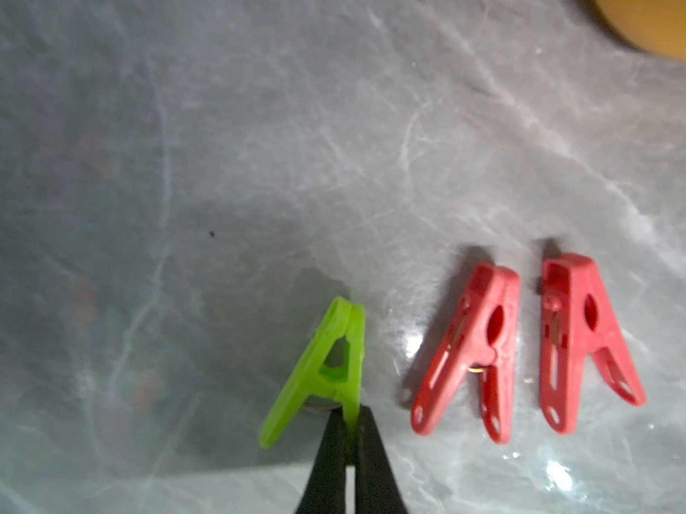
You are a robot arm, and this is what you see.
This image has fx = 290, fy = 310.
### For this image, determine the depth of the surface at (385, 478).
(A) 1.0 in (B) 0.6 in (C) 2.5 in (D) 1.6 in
C

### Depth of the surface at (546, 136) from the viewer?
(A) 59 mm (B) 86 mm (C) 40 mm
B

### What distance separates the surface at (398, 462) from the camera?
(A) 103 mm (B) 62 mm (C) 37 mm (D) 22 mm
A

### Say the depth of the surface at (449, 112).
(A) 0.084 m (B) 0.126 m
A

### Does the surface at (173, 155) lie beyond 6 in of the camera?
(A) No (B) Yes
A

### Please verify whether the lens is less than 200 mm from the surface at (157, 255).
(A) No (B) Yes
B

